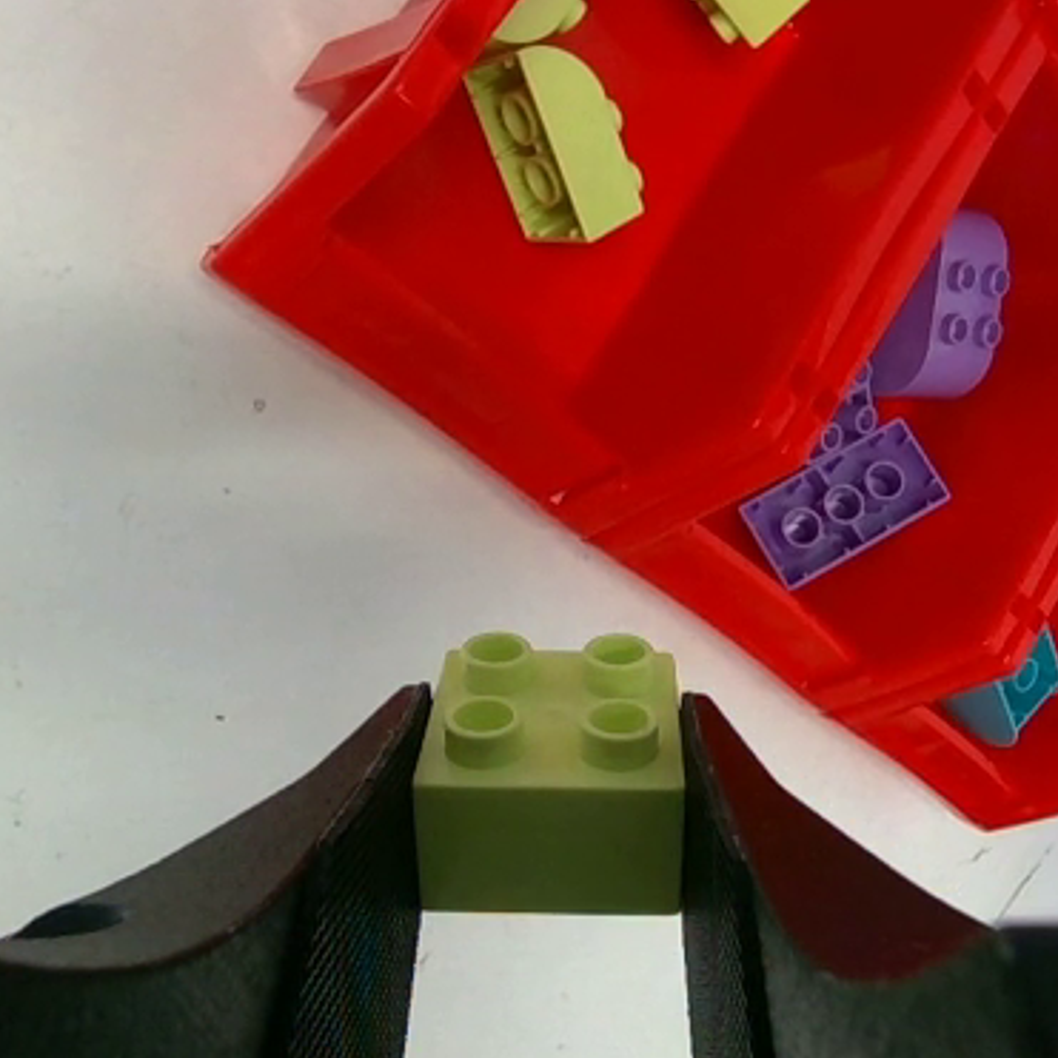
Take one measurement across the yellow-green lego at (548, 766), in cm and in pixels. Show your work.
Actual size ≈ 3.3 cm
Opposite edges: (548, 651), (548, 911)
Size in pixels = 911 - 651 = 260 px
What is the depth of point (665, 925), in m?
0.402
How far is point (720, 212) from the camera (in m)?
0.315
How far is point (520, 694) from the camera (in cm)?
13.7
